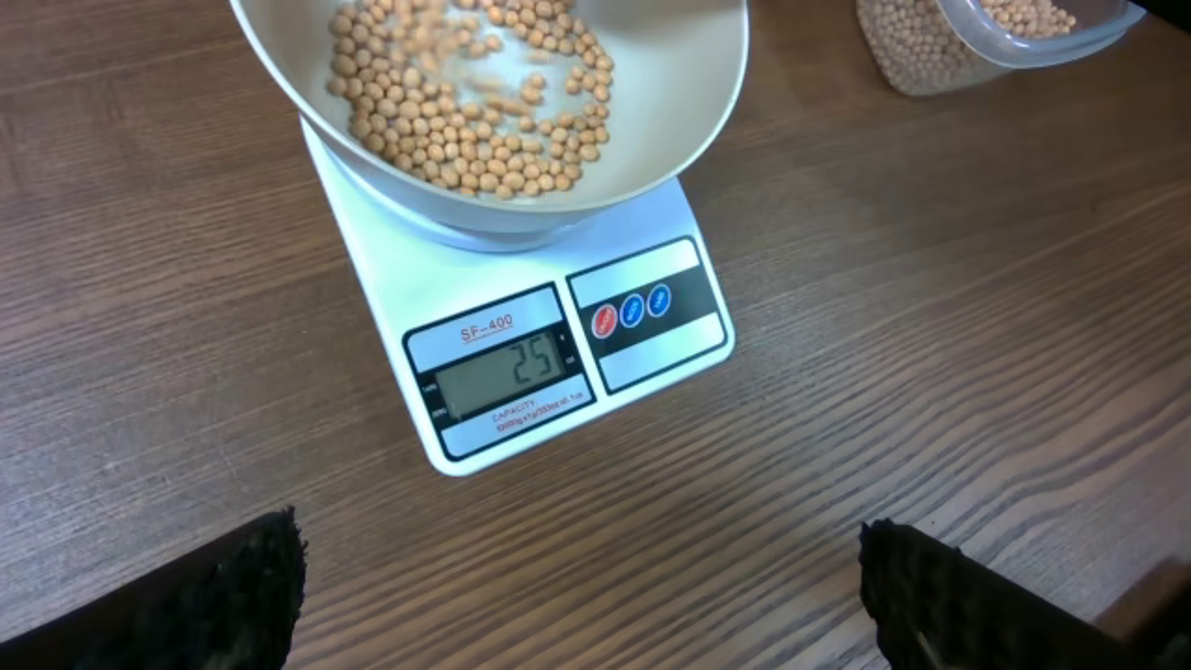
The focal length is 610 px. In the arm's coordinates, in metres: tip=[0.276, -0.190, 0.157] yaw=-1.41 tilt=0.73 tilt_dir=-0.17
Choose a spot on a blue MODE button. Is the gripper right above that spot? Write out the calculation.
Blue MODE button: at (659, 296)
Going straight down, the gripper lands at: (478, 501)
Offset right in the image ≈ 0.076 m
Offset up in the image ≈ 0.091 m
Image right, in the arm's axes = (cos(yaw), sin(yaw)) = (cos(-1.41), sin(-1.41)) = (0.160, -0.987)
Image up, in the arm's axes = (-sin(yaw), cos(yaw)) = (0.987, 0.160)
Move = offset right * image right + offset up * image up = 0.076 * (0.160, -0.987) + 0.091 * (0.987, 0.160) = (0.102, -0.060) m
Target = tip + move = (0.276, -0.190) + (0.102, -0.060) = (0.378, -0.250) m
Distance to move = sqrt(0.102^2 + (-0.060)^2) = 0.118 m
Lined up (within 0.02 m)? 0.118 >= 0.02, so no
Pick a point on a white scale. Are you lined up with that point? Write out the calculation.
White scale: at (540, 334)
Going straight down, the gripper lands at: (478, 501)
Offset right in the image ≈ 0.020 m
Offset up in the image ≈ 0.070 m
Image right, in the arm's axes = (cos(yaw), sin(yaw)) = (cos(-1.41), sin(-1.41)) = (0.160, -0.987)
Image up, in the arm's axes = (-sin(yaw), cos(yaw)) = (0.987, 0.160)
Move = offset right * image right + offset up * image up = 0.020 * (0.160, -0.987) + 0.070 * (0.987, 0.160) = (0.072, -0.009) m
Target = tip + move = (0.276, -0.190) + (0.072, -0.009) = (0.348, -0.199) m
Distance to move = sqrt(0.072^2 + (-0.009)^2) = 0.073 m
Lined up (within 0.02 m)? 0.073 >= 0.02, so no
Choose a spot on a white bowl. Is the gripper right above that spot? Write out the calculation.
White bowl: at (676, 40)
Going straight down, the gripper lands at: (478, 501)
Offset right in the image ≈ 0.061 m
Offset up in the image ≈ 0.182 m
Image right, in the arm's axes = (cos(yaw), sin(yaw)) = (cos(-1.41), sin(-1.41)) = (0.160, -0.987)
Image up, in the arm's axes = (-sin(yaw), cos(yaw)) = (0.987, 0.160)
Move = offset right * image right + offset up * image up = 0.061 * (0.160, -0.987) + 0.182 * (0.987, 0.160) = (0.189, -0.031) m
Target = tip + move = (0.276, -0.190) + (0.189, -0.031) = (0.465, -0.221) m
Distance to move = sqrt(0.189^2 + (-0.031)^2) = 0.192 m
Lined up (within 0.02 m)? 0.192 >= 0.02, so no
